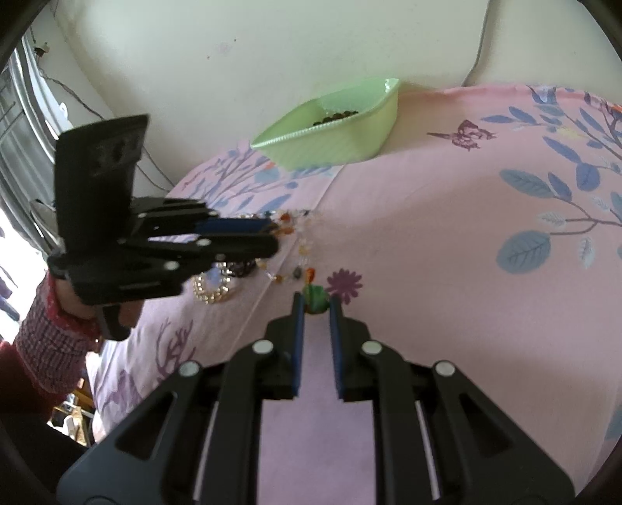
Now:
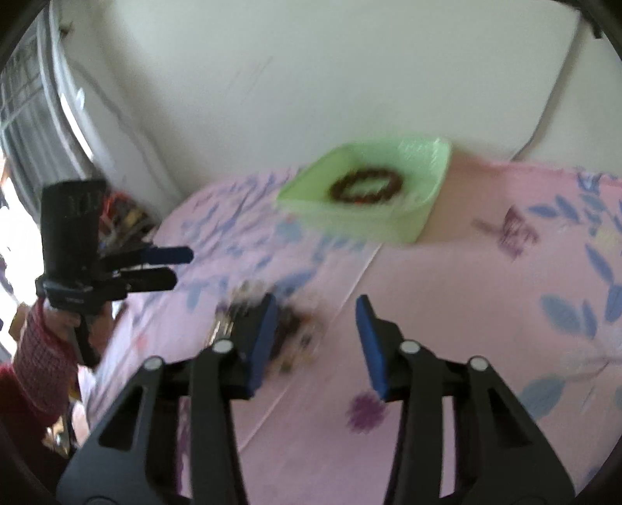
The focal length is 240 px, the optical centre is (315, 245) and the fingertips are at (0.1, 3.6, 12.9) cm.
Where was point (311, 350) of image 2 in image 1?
[289, 251]
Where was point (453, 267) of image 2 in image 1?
[410, 163]
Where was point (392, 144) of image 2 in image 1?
[350, 89]
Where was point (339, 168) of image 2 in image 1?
[306, 120]
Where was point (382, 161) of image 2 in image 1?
[342, 106]
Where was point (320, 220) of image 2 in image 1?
[290, 158]
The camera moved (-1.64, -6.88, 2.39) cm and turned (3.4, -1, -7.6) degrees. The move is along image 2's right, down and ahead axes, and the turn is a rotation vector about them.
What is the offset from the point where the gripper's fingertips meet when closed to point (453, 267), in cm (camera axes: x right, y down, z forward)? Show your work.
In image 1: (410, 163)
Lens distortion: too large to triangulate
Depth ≈ 17.6 cm
Right of the camera ≈ 11.5 cm
Down from the camera ≈ 1.8 cm
From the fingertips = (right, down, depth) - fingertips = (11.5, 1.8, 17.6) - (0.1, 3.6, 12.9) = (11.4, -1.8, 4.7) cm
Between the fingers? no
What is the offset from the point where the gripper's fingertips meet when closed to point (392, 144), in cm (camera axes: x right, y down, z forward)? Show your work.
In image 1: (350, 89)
Lens distortion: too large to triangulate
Depth ≈ 29.9 cm
Right of the camera ≈ 10.7 cm
Down from the camera ≈ -14.1 cm
From the fingertips = (right, down, depth) - fingertips = (10.7, -14.1, 29.9) - (0.1, 3.6, 12.9) = (10.6, -17.7, 17.0) cm
Between the fingers? no
